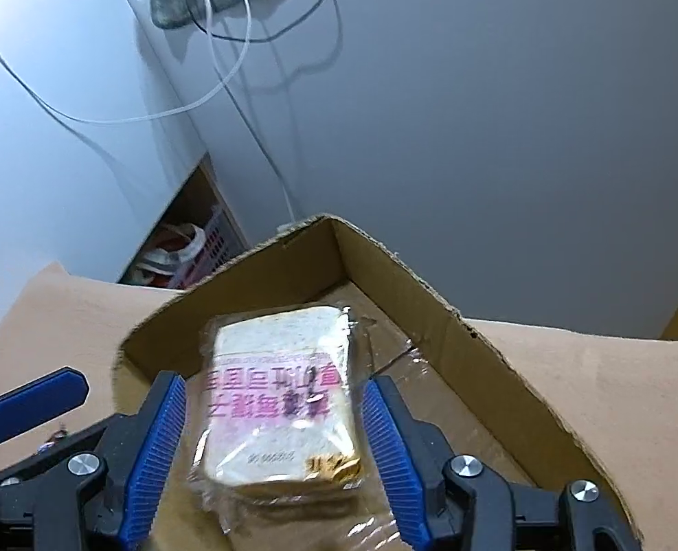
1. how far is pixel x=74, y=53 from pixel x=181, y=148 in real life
267 mm.
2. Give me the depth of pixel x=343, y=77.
561 mm.
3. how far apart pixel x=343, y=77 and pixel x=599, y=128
377 mm.
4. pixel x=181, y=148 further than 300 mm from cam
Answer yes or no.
Yes.
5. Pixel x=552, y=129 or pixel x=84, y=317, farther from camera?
Pixel x=552, y=129.
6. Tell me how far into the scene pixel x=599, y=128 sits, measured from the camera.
492 mm.
